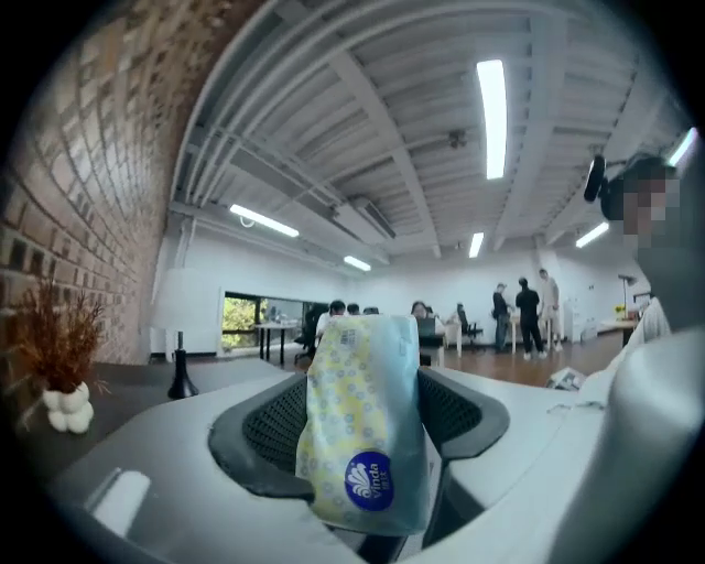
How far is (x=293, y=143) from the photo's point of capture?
1580mm

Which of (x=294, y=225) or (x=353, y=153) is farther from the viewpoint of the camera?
(x=294, y=225)

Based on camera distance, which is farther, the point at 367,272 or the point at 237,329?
the point at 367,272

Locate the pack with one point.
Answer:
[365, 430]

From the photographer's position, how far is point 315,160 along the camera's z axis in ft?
6.128

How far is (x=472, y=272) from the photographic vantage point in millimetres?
3875

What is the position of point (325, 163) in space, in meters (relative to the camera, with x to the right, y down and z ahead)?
(-0.437, -1.602, 1.927)

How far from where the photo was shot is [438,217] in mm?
3049

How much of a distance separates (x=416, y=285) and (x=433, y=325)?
316.2cm

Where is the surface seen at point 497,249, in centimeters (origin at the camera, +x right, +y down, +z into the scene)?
(362.6, -88.5, 357.5)

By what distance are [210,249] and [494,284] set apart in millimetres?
6532

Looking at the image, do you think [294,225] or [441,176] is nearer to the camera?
[441,176]

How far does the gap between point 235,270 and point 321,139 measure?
3.056 meters

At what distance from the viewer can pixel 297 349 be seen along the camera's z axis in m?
3.745

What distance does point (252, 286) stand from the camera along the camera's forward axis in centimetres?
342.2

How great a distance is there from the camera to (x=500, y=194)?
6.932 ft

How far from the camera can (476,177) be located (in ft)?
6.305

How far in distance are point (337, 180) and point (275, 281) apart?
2.799m
